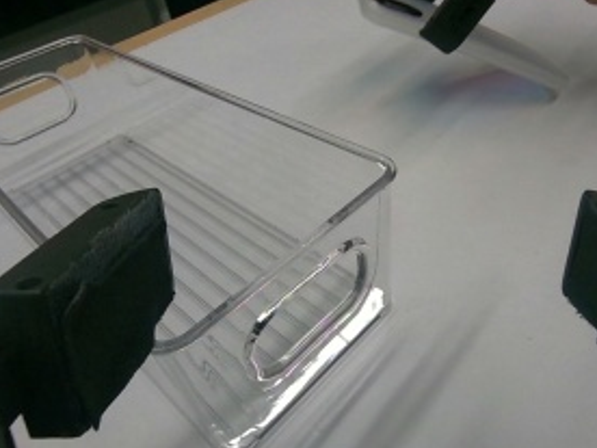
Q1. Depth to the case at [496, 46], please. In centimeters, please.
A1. From the lens, the case at [496, 46] is about 30.1 centimeters away.

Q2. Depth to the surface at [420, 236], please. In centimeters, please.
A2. From the lens, the surface at [420, 236] is about 23.4 centimeters away.

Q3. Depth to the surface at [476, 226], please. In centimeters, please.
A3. From the lens, the surface at [476, 226] is about 23.3 centimeters away.

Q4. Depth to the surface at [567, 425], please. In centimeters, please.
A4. From the lens, the surface at [567, 425] is about 15.4 centimeters away.

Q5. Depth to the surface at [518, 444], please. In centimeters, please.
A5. From the lens, the surface at [518, 444] is about 15.3 centimeters away.

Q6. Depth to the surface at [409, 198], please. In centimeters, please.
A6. From the lens, the surface at [409, 198] is about 25.7 centimeters away.

